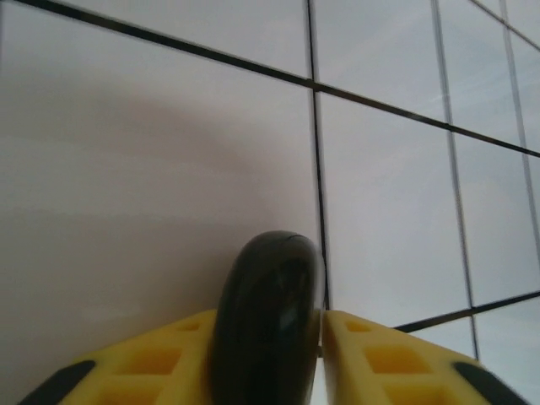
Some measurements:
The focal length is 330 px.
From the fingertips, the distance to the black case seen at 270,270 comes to 2.2 cm.
